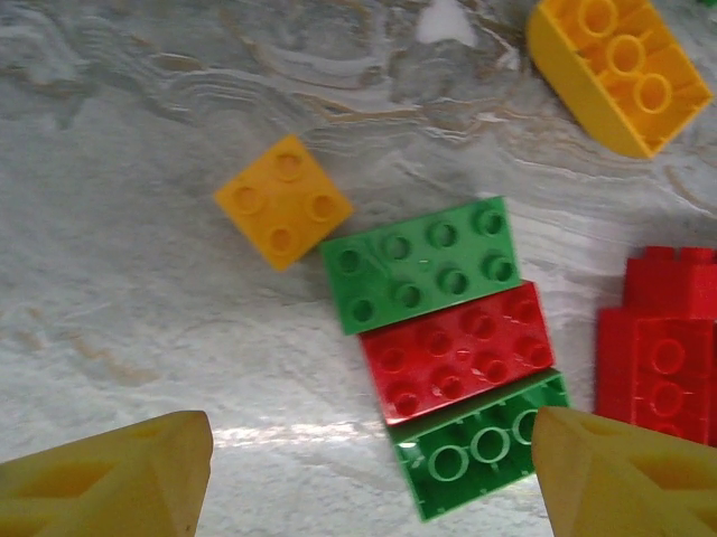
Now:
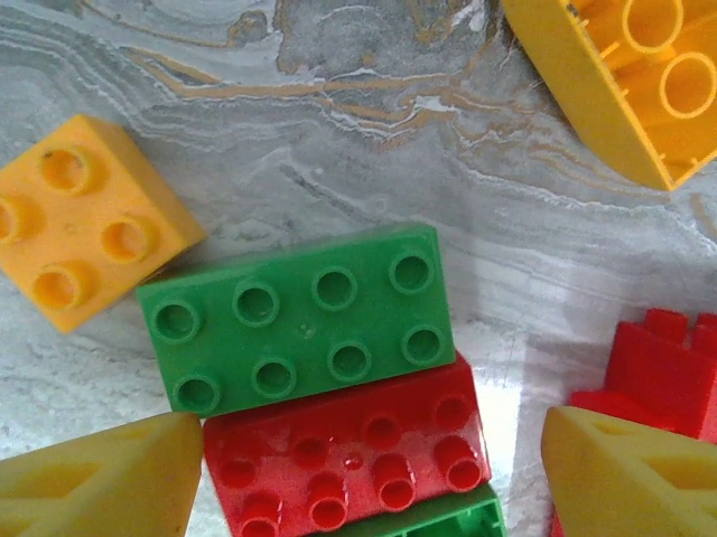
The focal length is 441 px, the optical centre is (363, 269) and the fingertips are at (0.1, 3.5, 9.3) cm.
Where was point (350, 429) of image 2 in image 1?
[461, 332]
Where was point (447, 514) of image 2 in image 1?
[530, 385]
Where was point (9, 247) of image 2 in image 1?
[253, 216]
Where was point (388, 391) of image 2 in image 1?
[484, 303]
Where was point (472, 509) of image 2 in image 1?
[546, 382]
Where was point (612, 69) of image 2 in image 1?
[605, 86]
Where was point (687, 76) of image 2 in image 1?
[651, 88]
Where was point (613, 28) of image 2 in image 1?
[602, 62]
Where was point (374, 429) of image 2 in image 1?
[477, 330]
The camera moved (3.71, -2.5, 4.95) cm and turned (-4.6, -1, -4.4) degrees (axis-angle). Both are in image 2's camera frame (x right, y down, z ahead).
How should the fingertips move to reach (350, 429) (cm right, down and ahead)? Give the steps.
Same point in image 1: (461, 332)
Lens distortion: small
With the camera's turn undone = (461, 332) rotated by (4.6, 1, 4.4) degrees = (464, 304)
Disparity in y = 304 - 429 = -125 px
Pixels from centre = 304 - 269 = 35 px
Depth = (focal length · move down - pixels from centre · move ahead) / disparity = (441 · (-2.5) - 35 · 4.95) / (-125) = (-1102.5 - 173.25) / (-125) = -1275.75 / (-125) = 10.2 cm
Right of the camera = (x - centre x) · depth / focal length = (350 - 363) · 10.2 / 441 = -0.3 cm
Down from the camera = (y - centre y) · depth / focal length = (429 - 269) · 10.2 / 441 = 3.7 cm
From the fingertips = (right, down, depth) - fingertips = (-0.3, 3.7, 10.2) - (0.1, 3.5, 9.3) = (-0.4, 0.2, 0.9) cm
Between the fingers? maybe
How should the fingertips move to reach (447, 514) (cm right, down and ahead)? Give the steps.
Same point in image 1: (530, 385)
Lens distortion: small
With the camera's turn undone = (530, 385) rotated by (4.6, 1, 4.4) degrees = (528, 361)
Disparity in y = 361 - 514 = -153 px
Pixels from centre = 361 - 269 = 92 px
Depth = (focal length · move down - pixels from centre · move ahead) / disparity = (441 · (-2.5) - 92 · 4.95) / (-153) = (-1102.5 - 455.4) / (-153) = -1557.9 / (-153) = 10.2 cm
Right of the camera = (x - centre x) · depth / focal length = (447 - 363) · 10.2 / 441 = 1.9 cm
Down from the camera = (y - centre y) · depth / focal length = (514 - 269) · 10.2 / 441 = 5.7 cm
From the fingertips = (right, down, depth) - fingertips = (1.9, 5.7, 10.2) - (0.1, 3.5, 9.3) = (1.8, 2.2, 0.9) cm
Between the fingers? no
